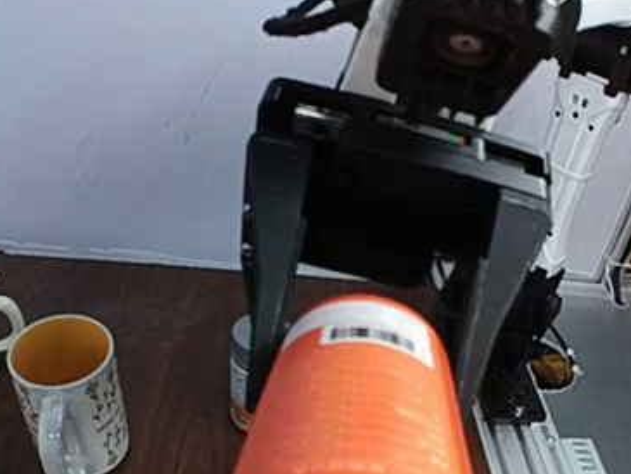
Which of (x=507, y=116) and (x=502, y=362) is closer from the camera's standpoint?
(x=502, y=362)

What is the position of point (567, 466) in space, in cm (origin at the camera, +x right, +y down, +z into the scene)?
(25.3, 22.5, 51.1)

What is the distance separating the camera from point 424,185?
0.596 feet

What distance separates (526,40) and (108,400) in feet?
1.338

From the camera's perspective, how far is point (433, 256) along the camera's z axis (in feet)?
0.700

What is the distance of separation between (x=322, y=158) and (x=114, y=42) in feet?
1.931

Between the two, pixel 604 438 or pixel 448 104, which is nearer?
pixel 448 104

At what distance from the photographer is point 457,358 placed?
15.9 cm

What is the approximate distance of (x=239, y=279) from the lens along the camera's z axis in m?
0.736

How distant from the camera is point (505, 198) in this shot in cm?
17.0

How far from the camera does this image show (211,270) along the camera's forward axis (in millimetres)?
749

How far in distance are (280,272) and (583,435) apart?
0.529m

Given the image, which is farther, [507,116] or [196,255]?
[196,255]

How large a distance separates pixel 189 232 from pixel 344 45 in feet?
1.075

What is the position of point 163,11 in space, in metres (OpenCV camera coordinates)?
(-0.184, -0.274, 0.656)

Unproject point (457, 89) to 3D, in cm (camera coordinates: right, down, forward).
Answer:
(3.6, -3.9, 14.4)

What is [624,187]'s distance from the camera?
0.767m

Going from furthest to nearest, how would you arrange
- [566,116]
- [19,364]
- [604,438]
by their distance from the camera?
[604,438]
[566,116]
[19,364]

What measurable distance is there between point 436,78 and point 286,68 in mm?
580

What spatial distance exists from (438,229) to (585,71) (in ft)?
1.214

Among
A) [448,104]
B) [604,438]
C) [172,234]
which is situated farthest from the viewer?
[172,234]

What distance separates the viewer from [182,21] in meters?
0.663

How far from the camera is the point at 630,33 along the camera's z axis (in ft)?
1.404
